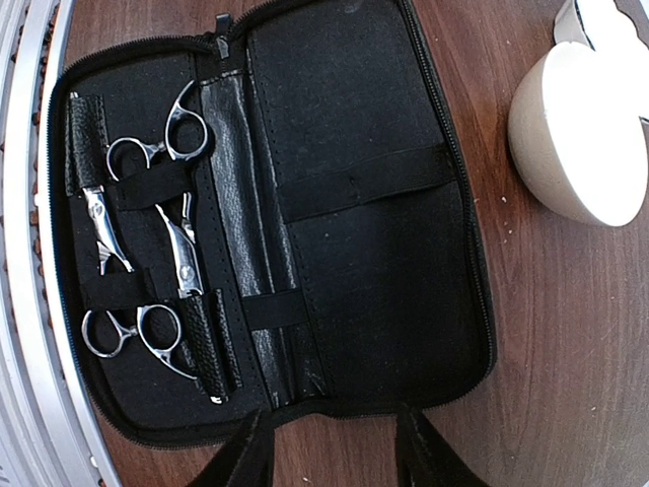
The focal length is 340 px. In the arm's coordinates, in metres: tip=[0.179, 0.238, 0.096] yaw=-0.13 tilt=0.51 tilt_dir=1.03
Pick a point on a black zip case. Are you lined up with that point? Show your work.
Black zip case: pixel (343, 304)
Where the gripper would land: (300, 357)
Offset right in the picture ≈ 0.020 m
Offset up in the picture ≈ 0.028 m
Picture right, in the arm's axes = (cos(yaw), sin(yaw)) = (cos(-0.13), sin(-0.13)) = (0.992, -0.130)
Picture up, in the arm's axes = (-sin(yaw), cos(yaw)) = (0.130, 0.992)
Move = offset right × picture right + offset up × picture up = 0.020 × (0.992, -0.130) + 0.028 × (0.130, 0.992) = (0.023, 0.025) m
Goal = tip + move = (0.179, 0.238) + (0.023, 0.025) = (0.202, 0.263) m
Distance to move = √(0.023² + 0.025²) = 0.034 m
Lined up (within 0.02 m)? 0.034 ≥ 0.02, so no
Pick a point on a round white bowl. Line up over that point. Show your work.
Round white bowl: pixel (578, 146)
Where the gripper would land: (300, 357)
Offset right in the picture ≈ 0.139 m
Offset up in the picture ≈ 0.105 m
Picture right, in the arm's axes = (cos(yaw), sin(yaw)) = (cos(-0.13), sin(-0.13)) = (0.992, -0.130)
Picture up, in the arm's axes = (-sin(yaw), cos(yaw)) = (0.130, 0.992)
Move = offset right × picture right + offset up × picture up = 0.139 × (0.992, -0.130) + 0.105 × (0.130, 0.992) = (0.152, 0.086) m
Goal = tip + move = (0.179, 0.238) + (0.152, 0.086) = (0.331, 0.324) m
Distance to move = √(0.152² + 0.086²) = 0.175 m
Lined up already (within 0.02 m)? 0.175 ≥ 0.02, so no
